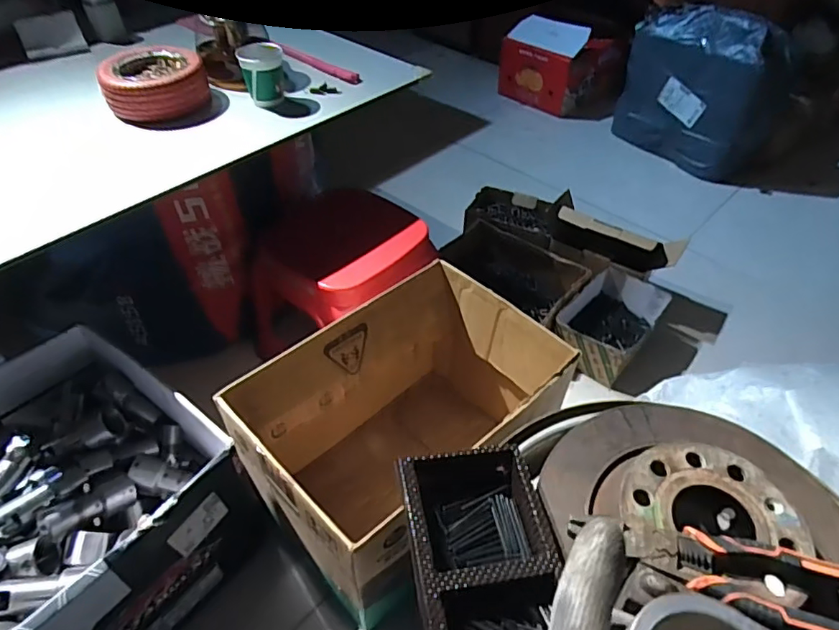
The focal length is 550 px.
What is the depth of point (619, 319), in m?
1.021
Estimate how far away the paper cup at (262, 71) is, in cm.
78.3
